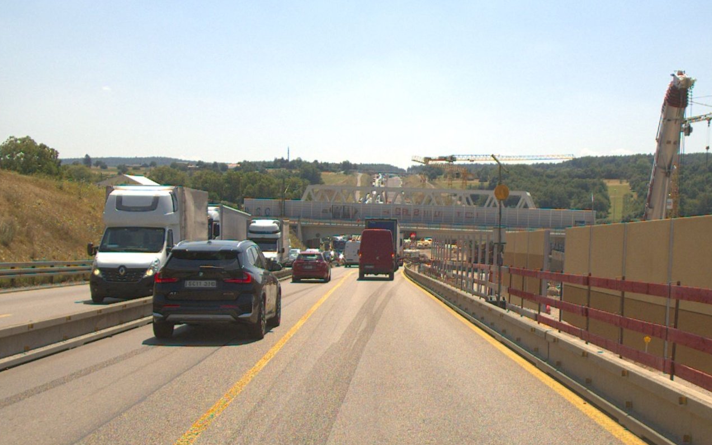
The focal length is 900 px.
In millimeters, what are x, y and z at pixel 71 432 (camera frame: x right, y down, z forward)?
(-2332, 1645, 7487)

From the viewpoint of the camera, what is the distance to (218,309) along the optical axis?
14.0 m

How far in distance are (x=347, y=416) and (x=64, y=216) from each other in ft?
188

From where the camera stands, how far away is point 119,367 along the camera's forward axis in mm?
11700

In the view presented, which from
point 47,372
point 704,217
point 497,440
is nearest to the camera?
point 497,440

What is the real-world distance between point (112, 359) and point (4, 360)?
5.00 feet

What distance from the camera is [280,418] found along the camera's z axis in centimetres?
813

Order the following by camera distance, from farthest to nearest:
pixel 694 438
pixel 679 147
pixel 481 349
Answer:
pixel 679 147 > pixel 481 349 > pixel 694 438

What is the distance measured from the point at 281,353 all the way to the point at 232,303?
124cm

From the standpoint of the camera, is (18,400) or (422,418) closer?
(422,418)

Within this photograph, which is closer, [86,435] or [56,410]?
[86,435]

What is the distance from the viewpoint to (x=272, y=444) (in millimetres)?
7068

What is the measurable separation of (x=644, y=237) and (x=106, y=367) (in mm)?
21775

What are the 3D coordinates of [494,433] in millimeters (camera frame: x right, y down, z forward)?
(1182, 1717, 7617)

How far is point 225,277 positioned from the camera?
14.2 metres

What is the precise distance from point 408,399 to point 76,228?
55.0 meters

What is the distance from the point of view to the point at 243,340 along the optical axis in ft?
49.4

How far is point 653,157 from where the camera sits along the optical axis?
45097 millimetres

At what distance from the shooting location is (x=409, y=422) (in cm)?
805

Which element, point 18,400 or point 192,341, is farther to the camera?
point 192,341

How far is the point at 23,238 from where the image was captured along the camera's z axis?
48008 millimetres

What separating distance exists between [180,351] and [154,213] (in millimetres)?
13923

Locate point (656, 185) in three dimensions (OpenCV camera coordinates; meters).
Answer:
(15.26, -1.81, 45.24)
